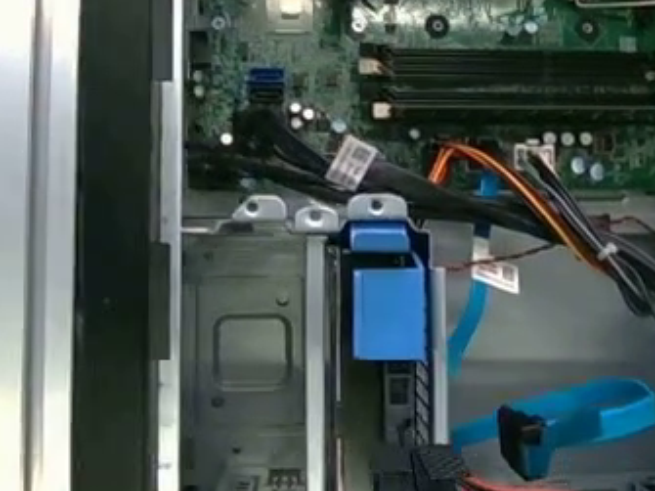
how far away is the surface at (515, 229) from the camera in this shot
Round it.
13 inches
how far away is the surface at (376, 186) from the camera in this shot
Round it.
12 inches
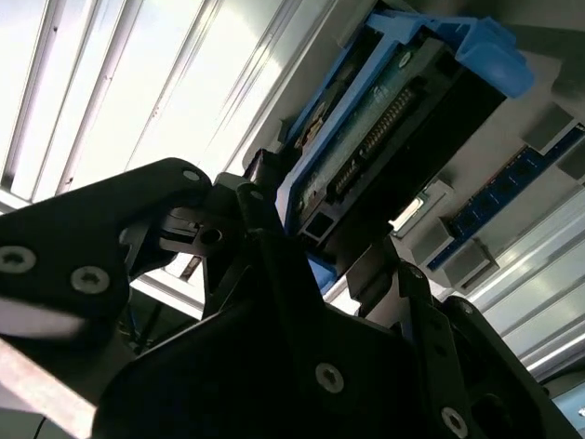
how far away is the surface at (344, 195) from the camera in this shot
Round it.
4 inches
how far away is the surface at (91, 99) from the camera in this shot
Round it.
10 inches
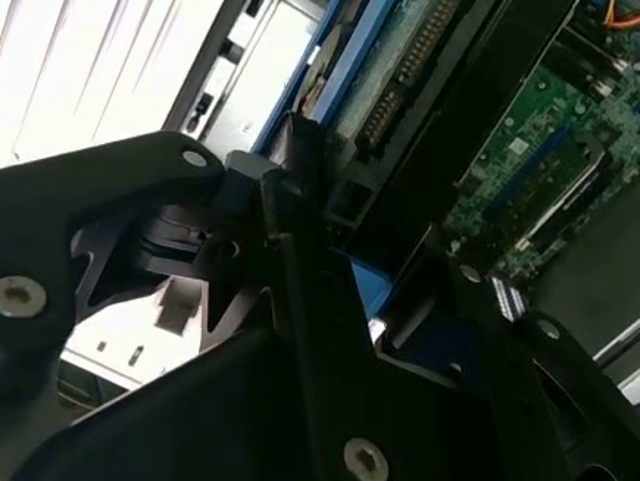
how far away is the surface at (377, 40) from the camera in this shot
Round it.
6 inches
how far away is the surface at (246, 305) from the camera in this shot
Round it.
4 inches
